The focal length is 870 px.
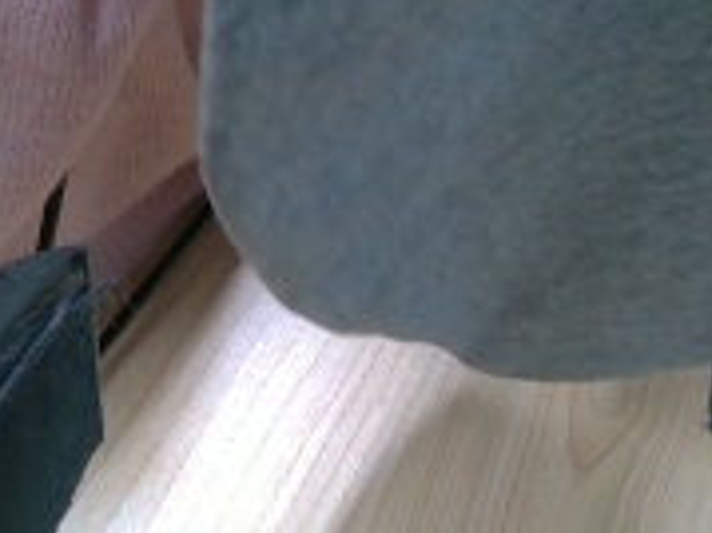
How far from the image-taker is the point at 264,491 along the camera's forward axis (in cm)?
23.3

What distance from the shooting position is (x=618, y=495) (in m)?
0.249

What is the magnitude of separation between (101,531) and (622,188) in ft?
0.506

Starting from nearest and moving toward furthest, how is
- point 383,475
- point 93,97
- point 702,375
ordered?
1. point 93,97
2. point 383,475
3. point 702,375

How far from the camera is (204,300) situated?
260 mm

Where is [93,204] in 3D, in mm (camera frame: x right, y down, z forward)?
(-67, -16, 216)

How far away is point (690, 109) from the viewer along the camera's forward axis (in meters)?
0.144

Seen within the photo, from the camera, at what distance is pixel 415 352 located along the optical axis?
0.859 ft

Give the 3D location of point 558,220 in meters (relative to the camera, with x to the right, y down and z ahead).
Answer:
(0.037, -0.008, 0.159)

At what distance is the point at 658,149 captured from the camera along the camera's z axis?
14.9cm

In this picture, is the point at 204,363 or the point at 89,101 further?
the point at 204,363

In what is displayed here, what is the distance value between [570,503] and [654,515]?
24 mm

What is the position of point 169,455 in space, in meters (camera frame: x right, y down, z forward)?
(-0.051, 0.051, 0.234)

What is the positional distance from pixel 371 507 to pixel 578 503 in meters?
0.059

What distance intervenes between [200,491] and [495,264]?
0.368ft

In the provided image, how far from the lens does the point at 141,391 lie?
0.242 metres

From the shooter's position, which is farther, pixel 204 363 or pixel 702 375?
pixel 702 375

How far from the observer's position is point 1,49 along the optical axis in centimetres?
13.3

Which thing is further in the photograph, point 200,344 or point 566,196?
point 200,344

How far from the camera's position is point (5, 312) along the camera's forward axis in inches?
3.28

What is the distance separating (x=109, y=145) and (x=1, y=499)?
14.1 centimetres

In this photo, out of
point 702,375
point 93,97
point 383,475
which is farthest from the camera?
point 702,375

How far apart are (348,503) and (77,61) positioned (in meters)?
0.144
